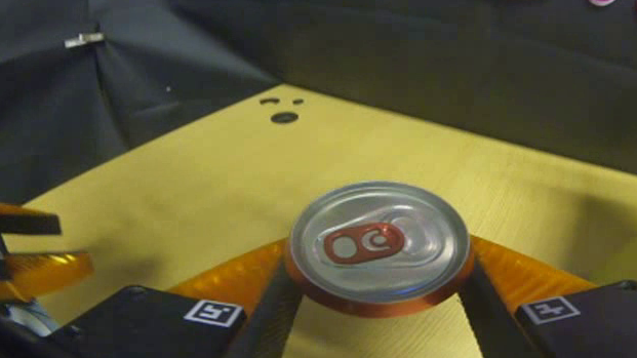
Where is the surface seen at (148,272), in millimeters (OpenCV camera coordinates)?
(-224, 146, 364)

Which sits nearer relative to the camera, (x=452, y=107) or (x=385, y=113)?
(x=452, y=107)

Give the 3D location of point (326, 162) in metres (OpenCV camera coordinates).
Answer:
(0.014, -0.031, 0.541)

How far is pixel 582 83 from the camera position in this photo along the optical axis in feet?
0.99

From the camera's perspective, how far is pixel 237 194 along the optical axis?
19.21 inches

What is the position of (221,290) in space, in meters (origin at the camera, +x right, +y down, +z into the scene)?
(-0.034, 0.044, 0.102)

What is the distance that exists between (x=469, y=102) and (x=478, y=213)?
0.21m

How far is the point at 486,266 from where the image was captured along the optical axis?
0.11 metres

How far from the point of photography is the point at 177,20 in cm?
59.6

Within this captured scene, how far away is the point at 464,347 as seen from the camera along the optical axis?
254 mm

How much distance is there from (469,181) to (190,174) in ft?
1.52

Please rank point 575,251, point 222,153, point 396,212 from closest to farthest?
1. point 396,212
2. point 575,251
3. point 222,153

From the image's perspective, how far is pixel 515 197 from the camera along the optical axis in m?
0.42

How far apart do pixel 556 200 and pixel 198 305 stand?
0.50 m

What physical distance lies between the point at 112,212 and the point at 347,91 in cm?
52.7

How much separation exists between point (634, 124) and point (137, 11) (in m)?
0.95

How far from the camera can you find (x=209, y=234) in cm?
41.9

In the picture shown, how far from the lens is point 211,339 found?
6.9 cm

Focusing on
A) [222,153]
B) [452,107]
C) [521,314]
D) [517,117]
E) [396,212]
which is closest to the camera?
[521,314]

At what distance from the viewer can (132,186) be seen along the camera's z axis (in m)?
0.52

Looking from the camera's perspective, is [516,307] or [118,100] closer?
[516,307]

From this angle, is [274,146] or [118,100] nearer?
[274,146]

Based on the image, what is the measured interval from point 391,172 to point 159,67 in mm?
579
